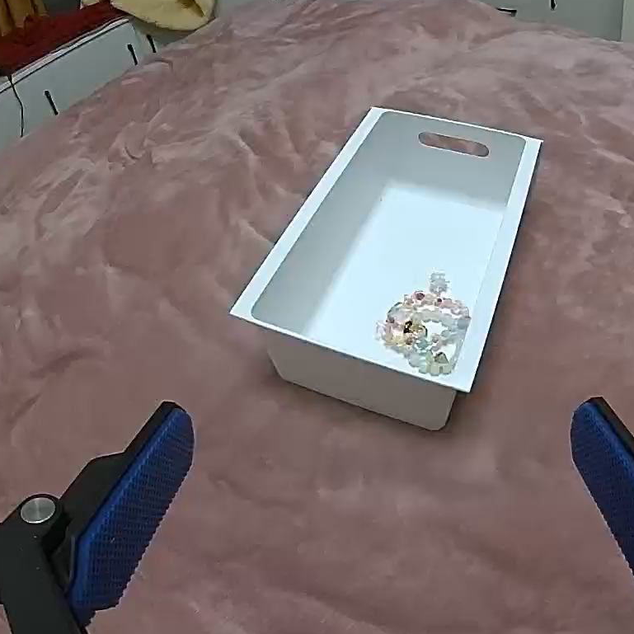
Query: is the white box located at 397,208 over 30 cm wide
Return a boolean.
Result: False
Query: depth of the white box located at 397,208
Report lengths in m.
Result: Measured from the camera, the white box located at 397,208 is 0.570 m away.
